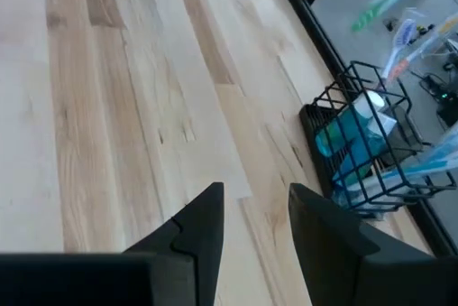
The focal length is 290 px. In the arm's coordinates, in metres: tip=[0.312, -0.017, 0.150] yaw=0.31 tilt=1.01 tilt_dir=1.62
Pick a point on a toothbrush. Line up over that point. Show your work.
Toothbrush: at (404, 34)
Spot straight below the gripper: (165, 274)
Gap right in the image ≈ 0.199 m
Gap up in the image ≈ 0.229 m
Image right, in the arm's axes = (cos(yaw), sin(yaw)) = (cos(0.31), sin(0.31)) = (0.952, 0.305)
Image up, in the arm's axes = (-sin(yaw), cos(yaw)) = (-0.305, 0.952)
Move = gap right · image right + gap up · image up = 0.199 · (0.952, 0.305) + 0.229 · (-0.305, 0.952) = (0.120, 0.279) m
Goal = tip + move = (0.312, -0.017) + (0.120, 0.279) = (0.432, 0.262) m
Distance to move = √(0.120² + 0.279²) = 0.304 m
Lined up to begin with (within 0.02 m)? 0.304 ≥ 0.02, so no
